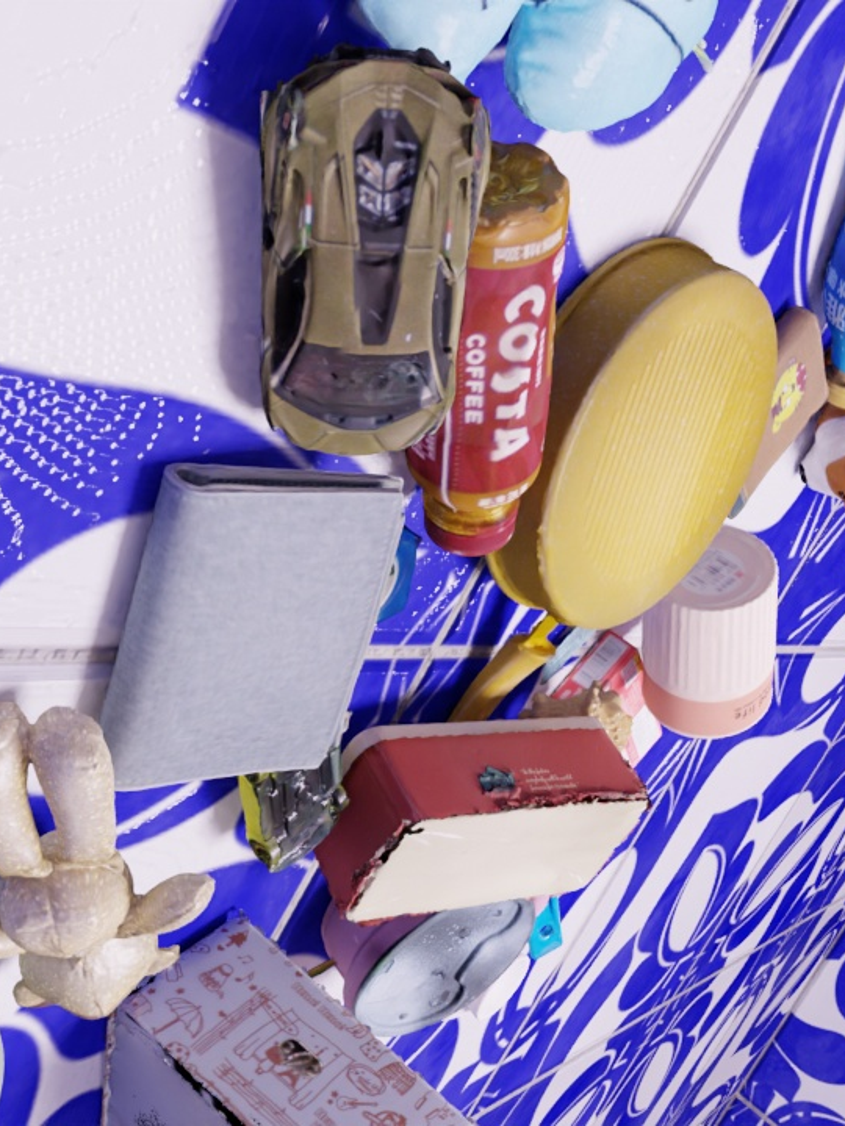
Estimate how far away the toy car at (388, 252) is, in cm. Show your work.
Edges: (375, 49), (375, 455)
True size: about 13.2 cm
Size in the image = 455 - 49 = 406 px
Focal length: about 1440 px
Distance from the camera = focal length * true size / size in the image = 1440 * 13.2 / 406 = 46.8 cm
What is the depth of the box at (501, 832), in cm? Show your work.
Edges: (315, 851), (647, 802)
True size: about 17.2 cm
Size in the image = sqrt((647 - 315)^2 + (851 - 802)^2) = 336 px
Distance from the camera = focal length * true size / size in the image = 1440 * 17.2 / 336 = 73.7 cm
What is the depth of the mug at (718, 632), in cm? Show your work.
Edges: (722, 527), (714, 739)
True size: about 12.9 cm
Size in the image = sqrt((722 - 714)^2 + (739 - 527)^2) = 212 px
Distance from the camera = focal length * true size / size in the image = 1440 * 12.9 / 212 = 87.6 cm
